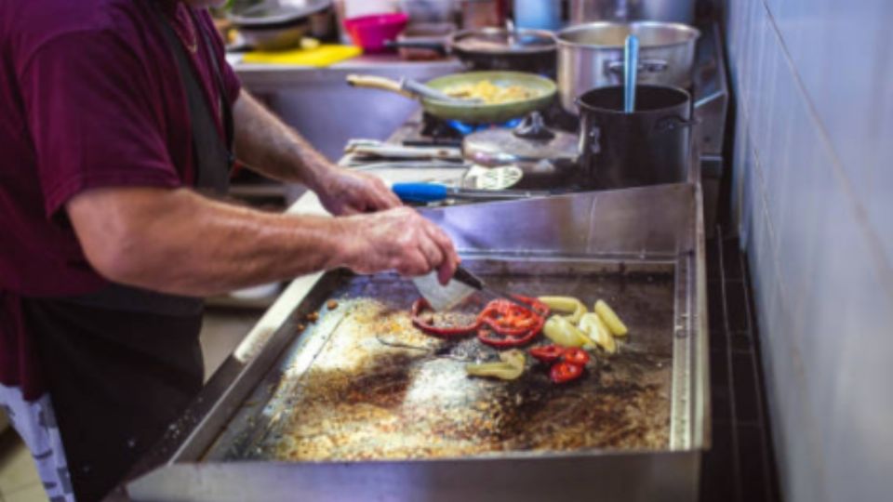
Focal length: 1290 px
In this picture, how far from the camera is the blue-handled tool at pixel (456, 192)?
2.46 metres.
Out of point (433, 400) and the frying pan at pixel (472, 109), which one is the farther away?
The frying pan at pixel (472, 109).
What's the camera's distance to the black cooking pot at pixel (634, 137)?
2.37 metres.
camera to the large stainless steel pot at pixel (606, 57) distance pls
2.79 metres.
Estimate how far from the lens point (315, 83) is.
3.91 metres.
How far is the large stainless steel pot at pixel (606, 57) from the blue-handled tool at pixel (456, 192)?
0.56 metres.
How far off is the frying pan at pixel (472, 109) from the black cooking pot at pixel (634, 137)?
0.68 metres.
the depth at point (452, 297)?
2.19 metres.
